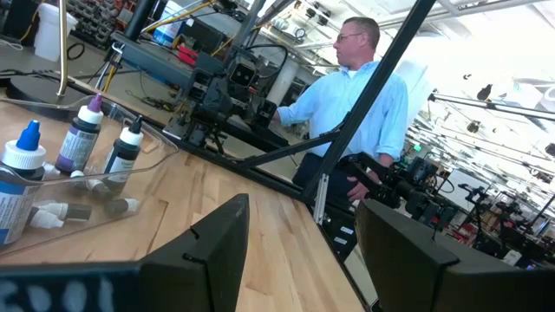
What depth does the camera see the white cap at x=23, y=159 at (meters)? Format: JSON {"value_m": 0.21}
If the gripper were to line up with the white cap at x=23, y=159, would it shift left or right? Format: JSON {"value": "left"}
